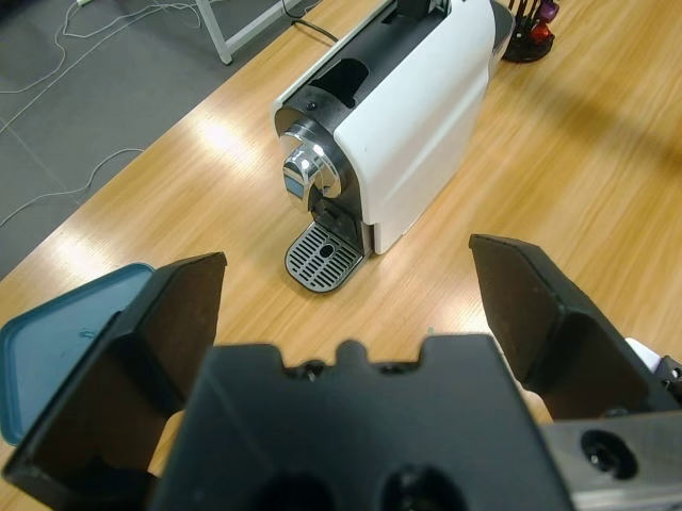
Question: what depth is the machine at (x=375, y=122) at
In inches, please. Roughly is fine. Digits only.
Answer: 9

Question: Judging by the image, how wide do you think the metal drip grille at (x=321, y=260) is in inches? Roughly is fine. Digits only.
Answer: 3

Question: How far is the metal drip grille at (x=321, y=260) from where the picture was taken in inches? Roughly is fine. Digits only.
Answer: 15

